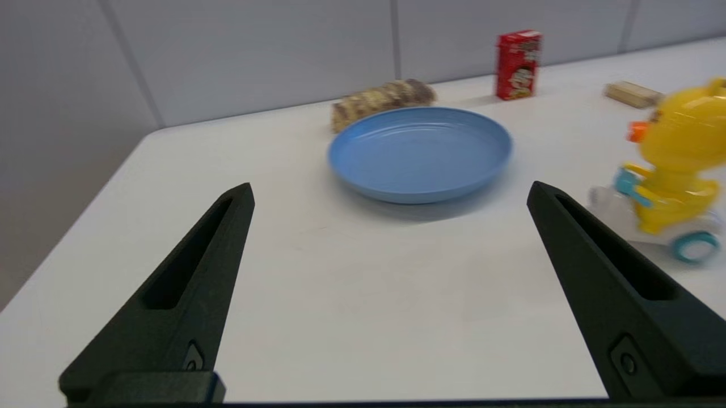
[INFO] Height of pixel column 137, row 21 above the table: 160mm.
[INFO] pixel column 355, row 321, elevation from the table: 0mm.
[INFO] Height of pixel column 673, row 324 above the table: 148mm.
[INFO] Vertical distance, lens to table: 212mm.
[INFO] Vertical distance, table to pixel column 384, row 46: 70mm.
